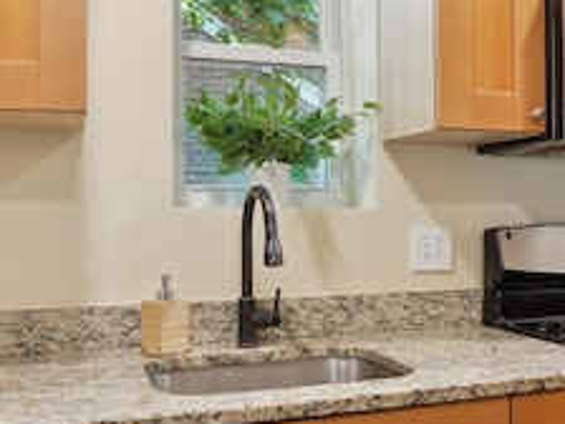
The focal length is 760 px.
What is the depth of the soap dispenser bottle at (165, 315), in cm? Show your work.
Opposite edges: (165, 272), (165, 356)
Physical span ≈ 19.6 cm
Apparent span = 356 − 272 = 84 px
Distance = focal length × physical span / apparent span = 760 × 19.6 / 84 = 177.3 cm
